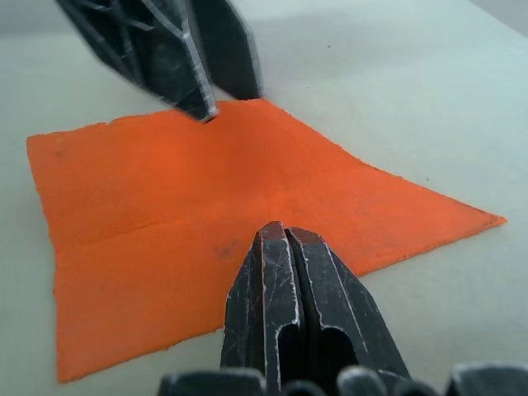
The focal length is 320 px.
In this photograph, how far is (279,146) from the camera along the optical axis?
0.130 meters

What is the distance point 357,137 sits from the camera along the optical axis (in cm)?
13.9

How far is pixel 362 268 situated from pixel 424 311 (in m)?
0.021

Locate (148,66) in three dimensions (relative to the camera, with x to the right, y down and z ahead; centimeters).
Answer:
(-3.1, -3.4, 8.5)

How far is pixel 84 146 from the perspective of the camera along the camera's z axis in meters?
0.122

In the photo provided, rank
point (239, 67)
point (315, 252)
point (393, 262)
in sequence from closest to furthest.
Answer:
point (315, 252), point (393, 262), point (239, 67)

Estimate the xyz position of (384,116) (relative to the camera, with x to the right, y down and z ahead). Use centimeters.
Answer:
(5.5, -3.6, 14.9)

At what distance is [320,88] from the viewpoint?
6.17 inches

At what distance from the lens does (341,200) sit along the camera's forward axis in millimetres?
117

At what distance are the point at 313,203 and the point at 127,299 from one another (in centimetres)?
6.7

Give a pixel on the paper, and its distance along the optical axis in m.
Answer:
[268, 185], 0.119 m

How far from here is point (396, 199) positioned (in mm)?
118

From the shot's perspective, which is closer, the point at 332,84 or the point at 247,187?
the point at 247,187

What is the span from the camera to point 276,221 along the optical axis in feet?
0.352

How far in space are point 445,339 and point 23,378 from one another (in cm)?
11.3

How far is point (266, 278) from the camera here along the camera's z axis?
0.222ft

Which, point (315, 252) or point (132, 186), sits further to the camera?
point (132, 186)
